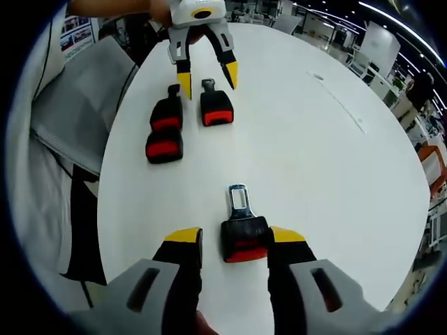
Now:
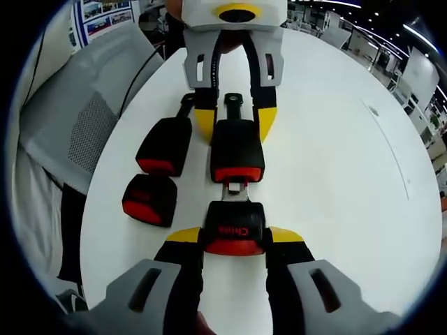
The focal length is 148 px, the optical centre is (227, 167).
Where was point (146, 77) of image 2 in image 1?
[129, 80]
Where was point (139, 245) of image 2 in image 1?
[157, 183]
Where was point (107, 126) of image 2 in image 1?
[107, 119]
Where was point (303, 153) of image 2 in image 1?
[261, 108]
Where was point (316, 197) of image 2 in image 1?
[276, 131]
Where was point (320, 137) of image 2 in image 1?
[273, 98]
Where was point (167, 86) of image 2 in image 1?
[152, 83]
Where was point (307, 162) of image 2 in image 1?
[265, 113]
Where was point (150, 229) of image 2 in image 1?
[165, 168]
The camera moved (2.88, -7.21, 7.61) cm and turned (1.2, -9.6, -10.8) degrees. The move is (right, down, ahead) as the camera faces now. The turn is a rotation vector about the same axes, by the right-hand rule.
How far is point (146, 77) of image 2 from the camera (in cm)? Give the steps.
In image 1: (129, 80)
Lens distortion: too large to triangulate
Estimated depth ≈ 30.9 cm
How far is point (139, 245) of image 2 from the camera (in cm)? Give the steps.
In image 1: (157, 183)
Lens distortion: too large to triangulate
Estimated depth ≈ 12.1 cm
